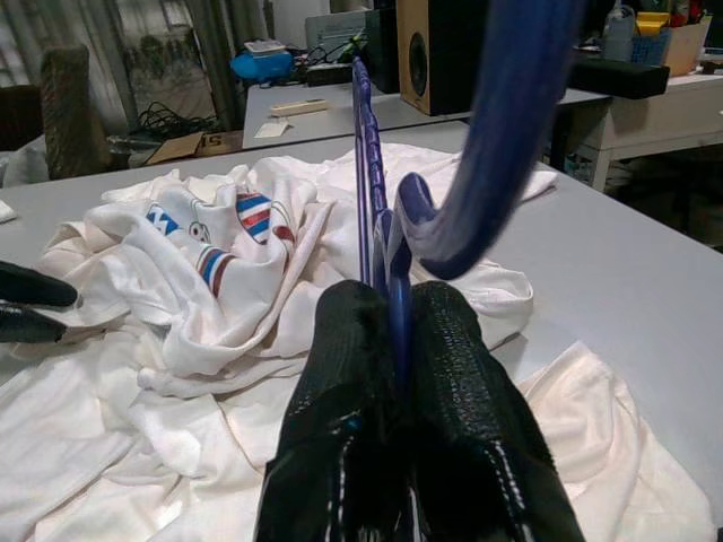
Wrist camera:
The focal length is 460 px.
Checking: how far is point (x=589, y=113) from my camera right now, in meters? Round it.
0.89
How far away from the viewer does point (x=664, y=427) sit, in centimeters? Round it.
24
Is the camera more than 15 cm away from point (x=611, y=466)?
yes
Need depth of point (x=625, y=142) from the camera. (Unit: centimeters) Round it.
90
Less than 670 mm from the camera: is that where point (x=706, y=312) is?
yes
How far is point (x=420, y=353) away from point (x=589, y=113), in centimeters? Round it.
98
